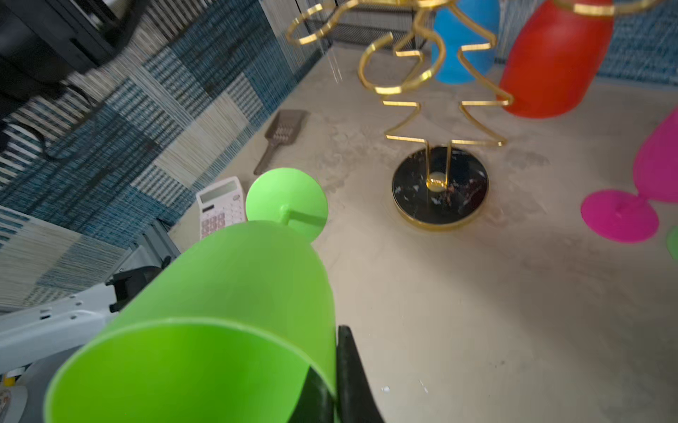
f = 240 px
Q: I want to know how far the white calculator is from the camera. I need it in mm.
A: 554 mm
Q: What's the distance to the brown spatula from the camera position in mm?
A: 631 mm
